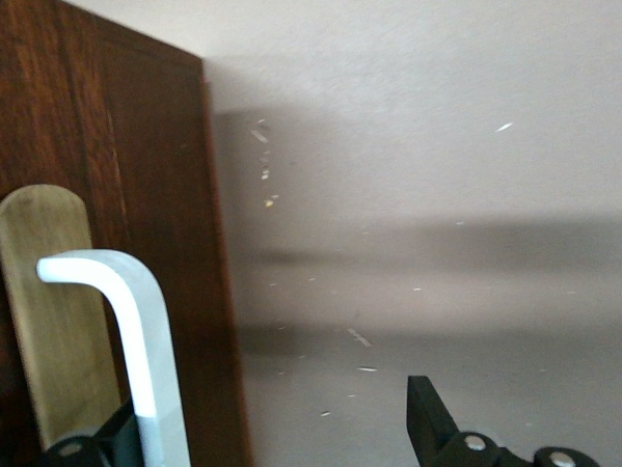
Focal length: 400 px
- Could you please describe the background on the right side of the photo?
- A light, scuffed and chipped wall
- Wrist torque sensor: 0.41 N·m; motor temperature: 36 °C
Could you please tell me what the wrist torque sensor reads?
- 0.41 N·m
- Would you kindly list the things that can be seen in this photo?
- I can see a dark brown wooden panel with a pale curved handle on a yellowish backing plate, a scuffed light wall, and two black gripper fingers.
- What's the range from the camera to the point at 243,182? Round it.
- 26 cm.
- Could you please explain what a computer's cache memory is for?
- Cache memory keeps frequently used data close to the processor so that it can be reached more quickly.
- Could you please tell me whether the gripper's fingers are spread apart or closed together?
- Spread apart
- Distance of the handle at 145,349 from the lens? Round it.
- 12 cm.
